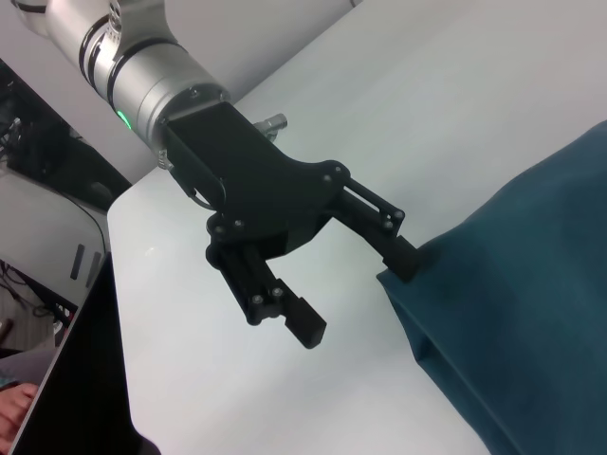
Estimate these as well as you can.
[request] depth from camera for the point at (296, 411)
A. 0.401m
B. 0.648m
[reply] A
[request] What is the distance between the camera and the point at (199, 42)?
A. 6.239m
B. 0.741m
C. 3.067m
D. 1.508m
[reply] B
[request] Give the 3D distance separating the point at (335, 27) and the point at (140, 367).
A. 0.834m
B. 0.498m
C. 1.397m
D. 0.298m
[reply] B
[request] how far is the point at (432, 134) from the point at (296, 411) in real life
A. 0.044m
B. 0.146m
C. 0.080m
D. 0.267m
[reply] D
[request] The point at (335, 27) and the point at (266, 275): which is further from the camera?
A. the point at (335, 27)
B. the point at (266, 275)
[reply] A
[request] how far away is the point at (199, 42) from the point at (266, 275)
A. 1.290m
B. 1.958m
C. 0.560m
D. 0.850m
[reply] C
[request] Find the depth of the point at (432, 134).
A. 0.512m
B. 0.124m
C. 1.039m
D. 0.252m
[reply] A
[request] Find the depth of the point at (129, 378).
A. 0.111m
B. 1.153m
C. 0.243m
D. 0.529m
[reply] D
